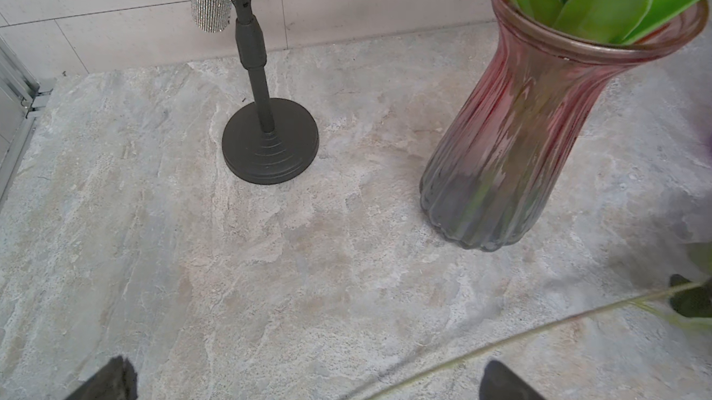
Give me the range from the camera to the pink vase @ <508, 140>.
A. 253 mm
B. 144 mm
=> A
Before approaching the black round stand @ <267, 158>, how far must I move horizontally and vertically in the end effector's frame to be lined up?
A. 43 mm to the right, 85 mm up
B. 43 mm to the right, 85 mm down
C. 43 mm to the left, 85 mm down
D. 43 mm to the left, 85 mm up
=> C
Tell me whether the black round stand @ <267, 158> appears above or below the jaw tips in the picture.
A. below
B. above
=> B
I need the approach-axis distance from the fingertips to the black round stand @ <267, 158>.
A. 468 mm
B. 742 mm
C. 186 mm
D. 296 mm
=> D
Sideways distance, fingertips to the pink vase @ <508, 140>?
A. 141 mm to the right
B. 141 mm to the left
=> A
